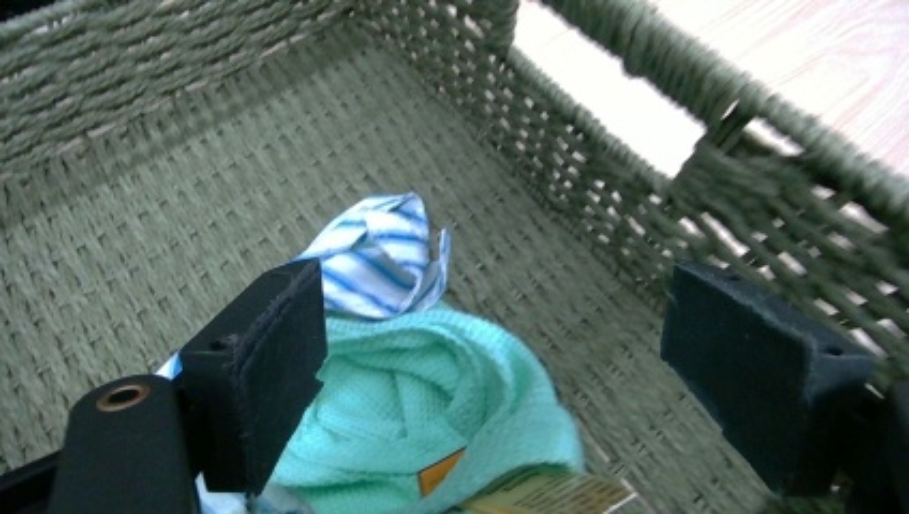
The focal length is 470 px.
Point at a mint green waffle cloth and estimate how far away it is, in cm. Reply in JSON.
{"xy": [436, 390], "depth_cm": 17.5}
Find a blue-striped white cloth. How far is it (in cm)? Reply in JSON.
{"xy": [382, 277], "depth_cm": 17.2}
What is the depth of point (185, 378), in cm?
6.5
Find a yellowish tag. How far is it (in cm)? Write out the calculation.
Pixel: (543, 489)
Endpoints: (487, 490), (627, 490)
Apparent size = 627 - 487 = 140 px
Actual size ≈ 3.5 cm
Distance from the camera = focal length · actual size / apparent size = 470 · 3.5 / 140 = 11.8 cm
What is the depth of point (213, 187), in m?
0.243
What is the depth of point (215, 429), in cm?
6.7
